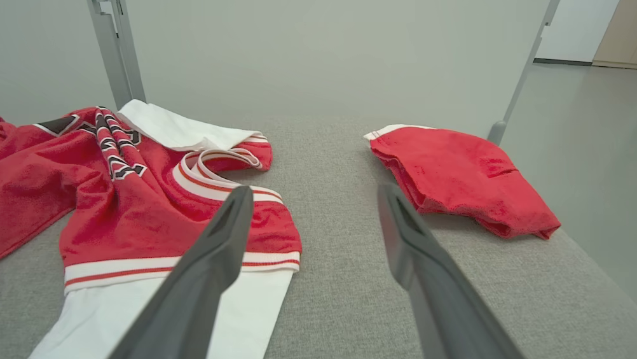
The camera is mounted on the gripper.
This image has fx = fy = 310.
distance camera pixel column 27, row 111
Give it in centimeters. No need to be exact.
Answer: Looks like 71 cm.
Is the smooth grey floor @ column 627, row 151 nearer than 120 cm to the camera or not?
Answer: nope
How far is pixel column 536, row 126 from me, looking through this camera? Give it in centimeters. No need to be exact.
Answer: I'd say 202 cm.
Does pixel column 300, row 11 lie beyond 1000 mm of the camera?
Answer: nope
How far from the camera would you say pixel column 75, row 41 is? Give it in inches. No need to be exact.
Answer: Approximately 25 in.
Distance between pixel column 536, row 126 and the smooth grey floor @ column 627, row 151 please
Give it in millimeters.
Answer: 482 mm or so.
